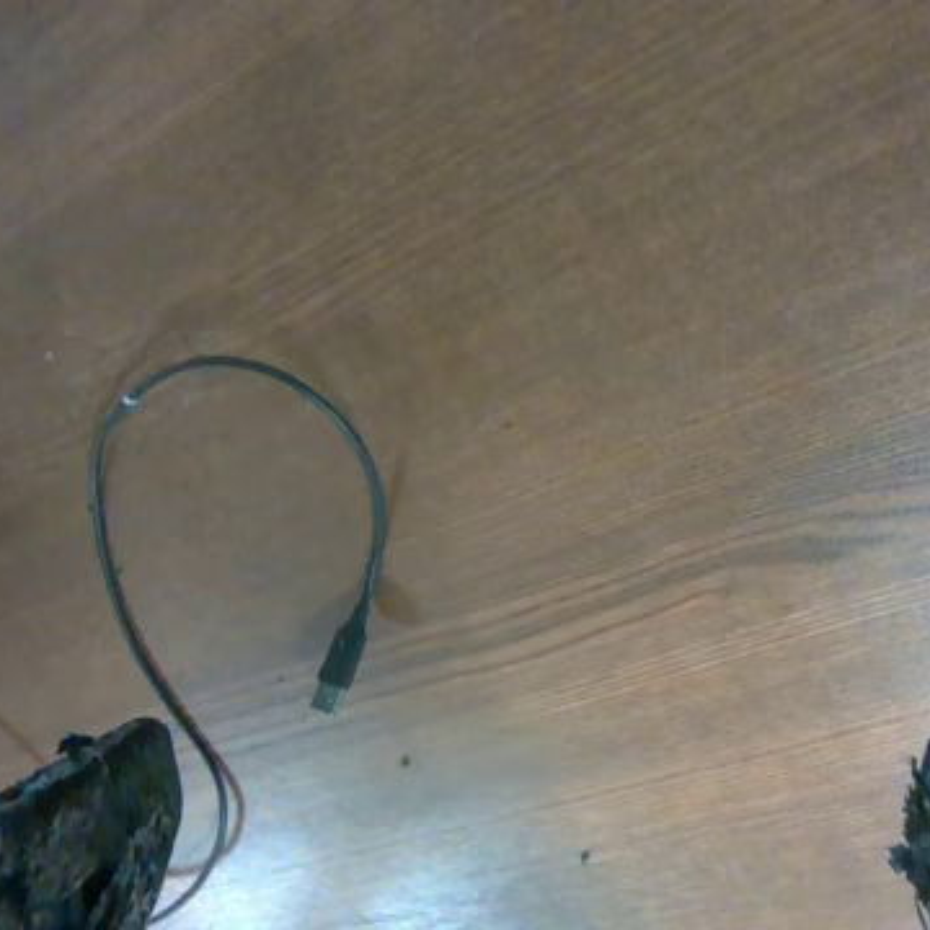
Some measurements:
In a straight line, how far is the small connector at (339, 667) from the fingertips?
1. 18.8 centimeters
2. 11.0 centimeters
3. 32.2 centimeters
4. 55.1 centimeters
3
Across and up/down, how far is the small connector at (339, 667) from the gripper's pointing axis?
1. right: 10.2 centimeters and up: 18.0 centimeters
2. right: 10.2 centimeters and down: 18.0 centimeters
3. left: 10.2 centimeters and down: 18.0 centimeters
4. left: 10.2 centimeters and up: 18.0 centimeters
3
